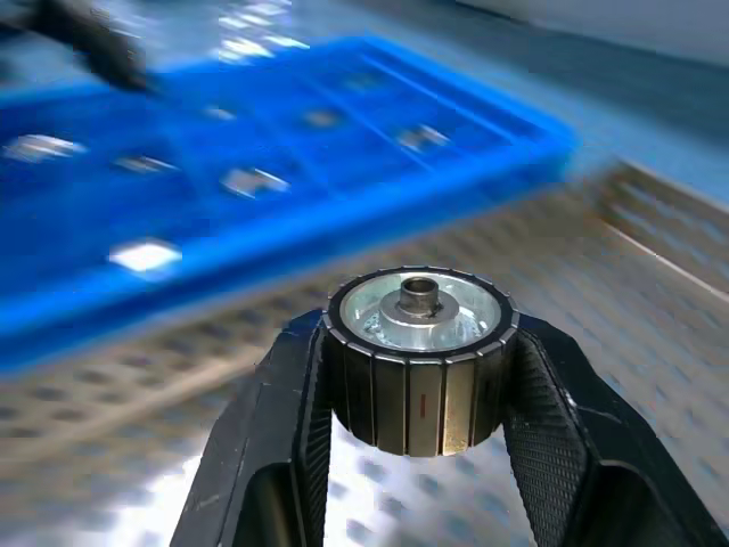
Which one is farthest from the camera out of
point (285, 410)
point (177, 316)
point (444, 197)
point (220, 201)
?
point (220, 201)

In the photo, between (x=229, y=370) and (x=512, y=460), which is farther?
(x=229, y=370)

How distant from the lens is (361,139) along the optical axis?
0.28 metres

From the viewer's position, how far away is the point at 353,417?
0.267ft

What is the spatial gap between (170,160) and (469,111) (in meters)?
0.19

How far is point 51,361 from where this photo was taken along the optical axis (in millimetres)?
151

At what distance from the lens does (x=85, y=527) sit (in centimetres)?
14.8

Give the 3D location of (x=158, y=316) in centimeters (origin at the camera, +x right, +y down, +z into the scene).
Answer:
(-7.2, 1.5, 16.2)

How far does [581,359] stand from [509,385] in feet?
0.05

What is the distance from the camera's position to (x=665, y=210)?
9.21 inches

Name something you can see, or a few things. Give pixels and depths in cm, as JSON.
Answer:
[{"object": "metal roller", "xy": [420, 359], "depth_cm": 7.1}]

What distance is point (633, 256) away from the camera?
242 mm

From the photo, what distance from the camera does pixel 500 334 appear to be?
0.08 meters

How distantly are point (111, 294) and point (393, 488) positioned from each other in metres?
0.12

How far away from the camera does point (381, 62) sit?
0.35m

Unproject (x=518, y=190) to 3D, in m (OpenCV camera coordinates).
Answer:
(0.080, -0.042, 0.224)

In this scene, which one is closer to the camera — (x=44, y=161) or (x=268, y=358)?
(x=268, y=358)
